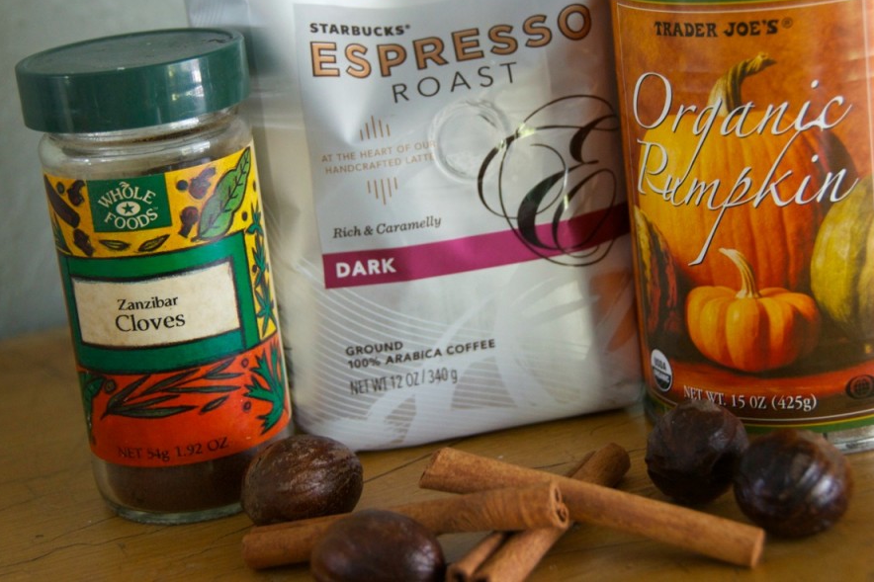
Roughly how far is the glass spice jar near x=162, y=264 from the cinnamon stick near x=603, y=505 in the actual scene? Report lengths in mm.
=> 108 mm
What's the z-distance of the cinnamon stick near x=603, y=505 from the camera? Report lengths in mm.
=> 387 mm
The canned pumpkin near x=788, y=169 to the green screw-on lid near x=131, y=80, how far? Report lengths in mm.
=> 141 mm
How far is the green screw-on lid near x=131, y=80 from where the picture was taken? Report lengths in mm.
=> 393 mm
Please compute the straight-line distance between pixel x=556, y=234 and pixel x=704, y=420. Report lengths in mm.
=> 69 mm
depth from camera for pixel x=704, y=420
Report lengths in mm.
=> 396 mm
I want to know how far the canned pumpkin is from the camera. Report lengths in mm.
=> 403 mm
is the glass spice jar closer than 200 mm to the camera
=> No
